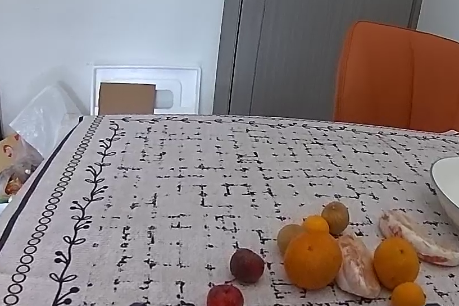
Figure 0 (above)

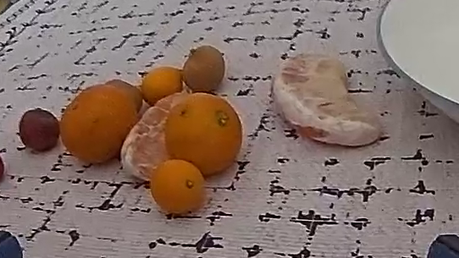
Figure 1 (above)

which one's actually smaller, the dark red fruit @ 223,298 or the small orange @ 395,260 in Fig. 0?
The dark red fruit

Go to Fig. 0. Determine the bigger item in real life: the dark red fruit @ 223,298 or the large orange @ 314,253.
The large orange

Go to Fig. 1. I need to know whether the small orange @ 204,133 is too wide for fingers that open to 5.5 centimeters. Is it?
Nope

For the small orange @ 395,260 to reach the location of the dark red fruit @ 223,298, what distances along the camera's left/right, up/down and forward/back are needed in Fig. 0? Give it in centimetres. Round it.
Left: 12 centimeters, down: 2 centimeters, back: 4 centimeters

